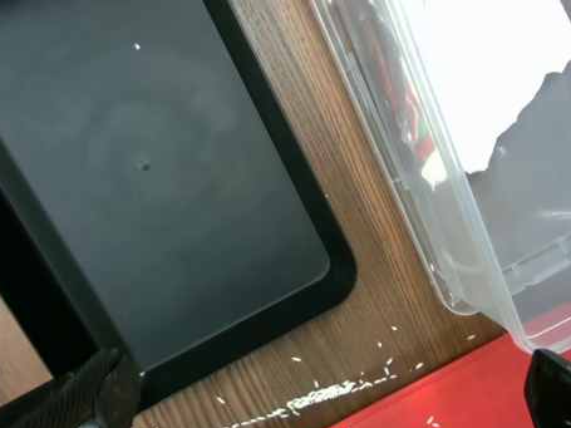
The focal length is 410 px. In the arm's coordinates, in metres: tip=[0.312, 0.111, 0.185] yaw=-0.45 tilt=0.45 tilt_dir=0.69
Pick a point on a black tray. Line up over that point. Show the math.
Black tray: at (143, 163)
Where the gripper would land: (273, 260)
Error right in the picture ≈ -0.086 m
Error up in the picture ≈ 0.065 m
Picture right, in the arm's axes = (cos(yaw), sin(yaw)) = (cos(-0.45), sin(-0.45)) = (0.900, -0.435)
Picture up, in the arm's axes = (-sin(yaw), cos(yaw)) = (0.435, 0.900)
Move = error right · picture right + error up · picture up = -0.086 · (0.900, -0.435) + 0.065 · (0.435, 0.900) = (-0.049, 0.096) m
Target = tip + move = (0.312, 0.111) + (-0.049, 0.096) = (0.263, 0.207) m
Distance to move = √((-0.049)² + 0.096²) = 0.108 m
Lined up before moving (within 0.02 m)? 0.108 ≥ 0.02, so no
